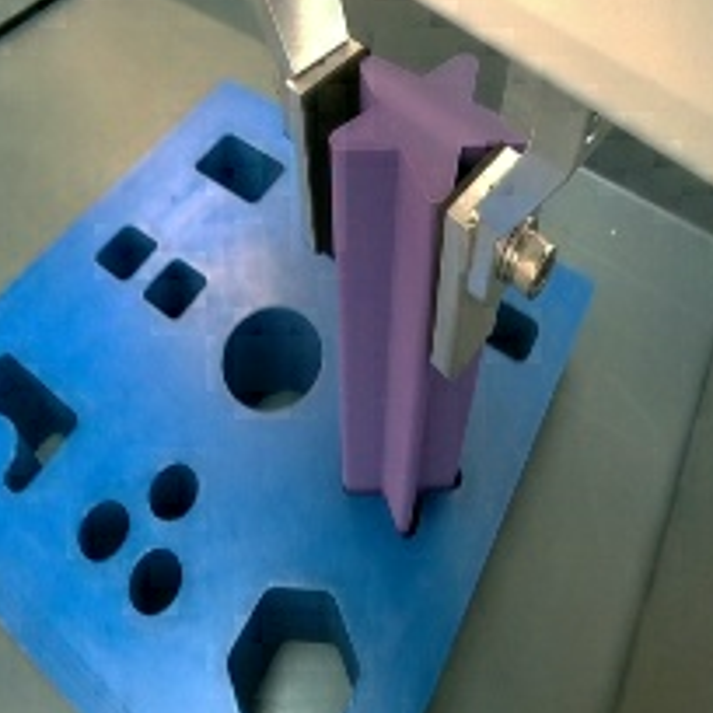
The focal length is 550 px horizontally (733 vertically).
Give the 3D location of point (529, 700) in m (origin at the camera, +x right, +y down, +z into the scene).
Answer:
(0.074, 0.110, 0.226)

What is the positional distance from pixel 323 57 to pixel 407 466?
0.303 feet

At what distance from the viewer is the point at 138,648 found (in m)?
0.183

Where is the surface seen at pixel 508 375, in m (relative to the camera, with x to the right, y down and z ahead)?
(0.067, 0.006, 0.238)

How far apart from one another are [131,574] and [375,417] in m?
0.101

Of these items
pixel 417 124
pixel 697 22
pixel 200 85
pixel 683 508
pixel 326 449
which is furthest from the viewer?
pixel 200 85

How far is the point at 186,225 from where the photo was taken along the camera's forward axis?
278 mm

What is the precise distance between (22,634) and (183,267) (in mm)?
138

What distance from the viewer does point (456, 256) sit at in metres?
0.116

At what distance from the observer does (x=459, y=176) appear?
12.0 centimetres

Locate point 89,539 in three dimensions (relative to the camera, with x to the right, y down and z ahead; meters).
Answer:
(-0.103, 0.053, 0.208)

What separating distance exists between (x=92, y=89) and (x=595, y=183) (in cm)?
37.1

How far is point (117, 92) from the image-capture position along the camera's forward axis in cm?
41.6

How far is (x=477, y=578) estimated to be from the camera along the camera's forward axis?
196mm

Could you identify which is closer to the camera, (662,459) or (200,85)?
(662,459)

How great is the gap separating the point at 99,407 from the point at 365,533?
4.66 inches

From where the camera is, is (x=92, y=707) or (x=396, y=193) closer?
(x=396, y=193)

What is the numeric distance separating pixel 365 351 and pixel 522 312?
12.2 centimetres

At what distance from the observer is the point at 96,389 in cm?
23.2

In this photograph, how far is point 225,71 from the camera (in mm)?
429

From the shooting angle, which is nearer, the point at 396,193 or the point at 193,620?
the point at 396,193

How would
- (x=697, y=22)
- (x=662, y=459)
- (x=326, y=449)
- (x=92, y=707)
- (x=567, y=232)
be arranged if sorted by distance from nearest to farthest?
(x=697, y=22), (x=92, y=707), (x=326, y=449), (x=662, y=459), (x=567, y=232)

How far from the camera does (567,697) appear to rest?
0.227 meters
